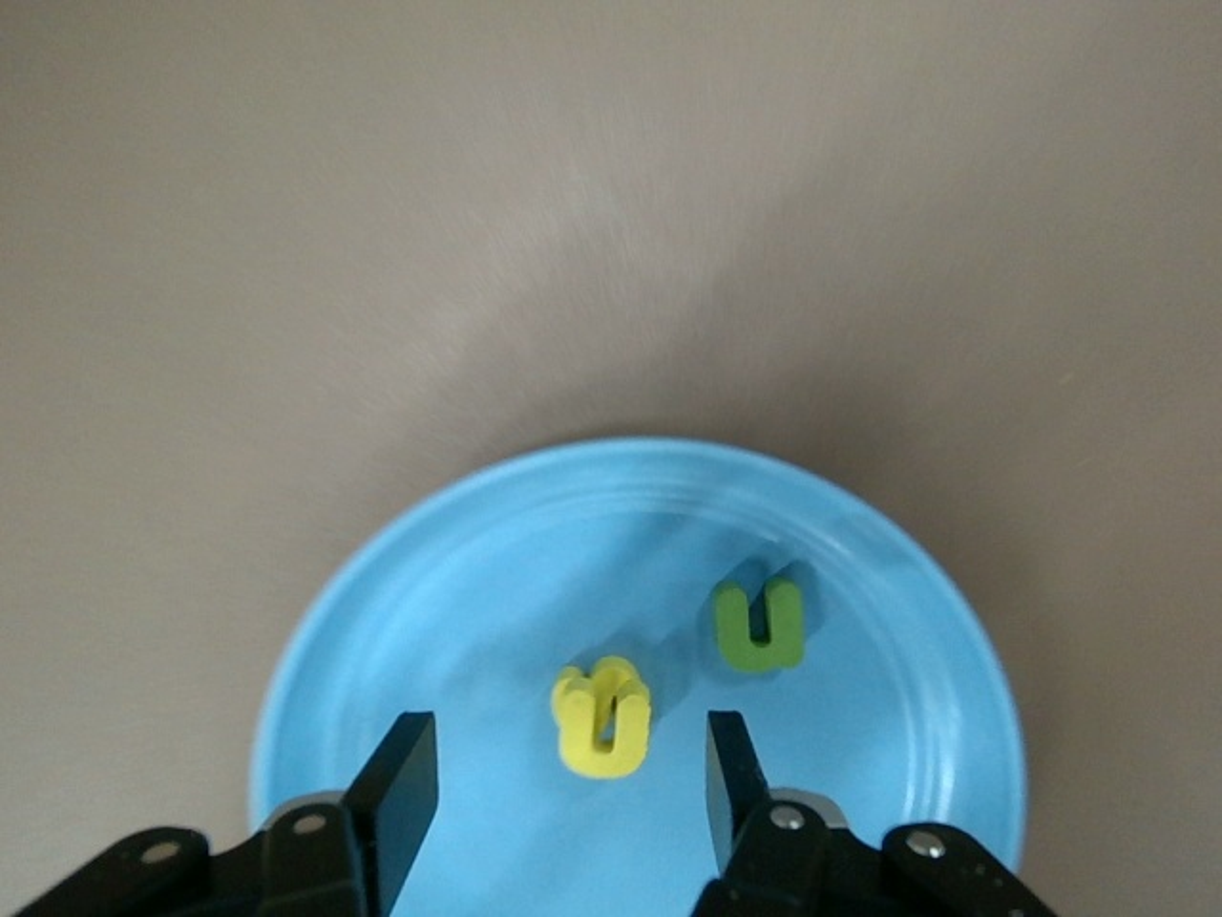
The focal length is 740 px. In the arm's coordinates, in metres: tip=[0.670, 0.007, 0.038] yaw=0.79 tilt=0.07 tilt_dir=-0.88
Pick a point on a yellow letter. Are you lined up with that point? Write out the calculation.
Yellow letter: pixel (604, 717)
Going straight down, the gripper lands at: (577, 692)
Error right in the image ≈ 0.007 m
Error up in the image ≈ -0.009 m
Image right, in the arm's axes = (cos(yaw), sin(yaw)) = (cos(0.79), sin(0.79)) = (0.704, 0.710)
Image up, in the arm's axes = (-sin(yaw), cos(yaw)) = (-0.710, 0.704)
Move = error right × image right + error up × image up = 0.007 × (0.704, 0.710) + (-0.009) × (-0.710, 0.704) = (0.011, -0.001) m
New position = tip + move = (0.670, 0.007) + (0.011, -0.001) = (0.681, 0.006) m
Distance to move = √(0.011² + (-0.001)²) = 0.011 m
Lined up (within 0.02 m)? 0.011 < 0.02, so yes
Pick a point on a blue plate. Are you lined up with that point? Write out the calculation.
Blue plate: pixel (382, 612)
Going straight down, the gripper lands at: (577, 692)
Error right in the image ≈ -0.049 m
Error up in the image ≈ 0.021 m
Image right, in the arm's axes = (cos(yaw), sin(yaw)) = (cos(0.79), sin(0.79)) = (0.704, 0.710)
Image up, in the arm's axes = (-sin(yaw), cos(yaw)) = (-0.710, 0.704)
Move = error right × image right + error up × image up = -0.049 × (0.704, 0.710) + 0.021 × (-0.710, 0.704) = (-0.049, -0.020) m
New position = tip + move = (0.670, 0.007) + (-0.049, -0.020) = (0.621, -0.013) m
Distance to move = √((-0.049)² + (-0.020)²) = 0.053 m
Lined up (within 0.02 m)? 0.053 ≥ 0.02, so no
